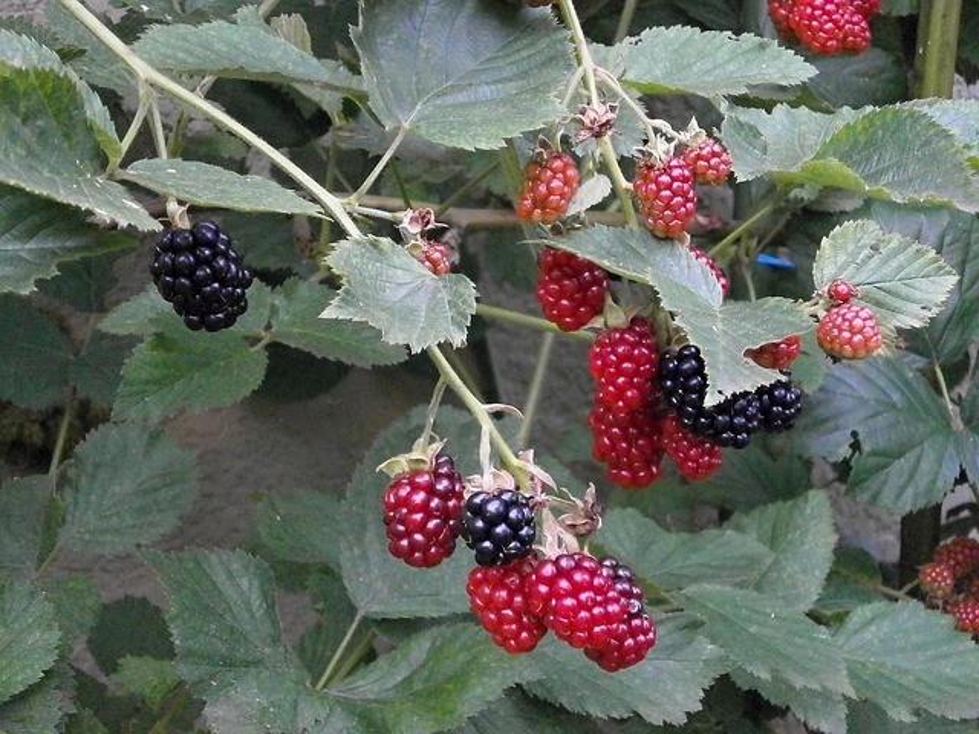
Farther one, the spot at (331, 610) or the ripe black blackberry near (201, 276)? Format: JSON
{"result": "spot at (331, 610)"}
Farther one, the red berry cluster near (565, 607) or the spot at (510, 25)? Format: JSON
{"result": "spot at (510, 25)"}
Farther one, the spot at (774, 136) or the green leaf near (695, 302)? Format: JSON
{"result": "spot at (774, 136)"}
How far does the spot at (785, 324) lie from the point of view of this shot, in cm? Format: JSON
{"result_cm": 35.5}
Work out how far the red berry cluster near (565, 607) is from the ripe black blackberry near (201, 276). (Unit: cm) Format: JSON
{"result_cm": 10.4}
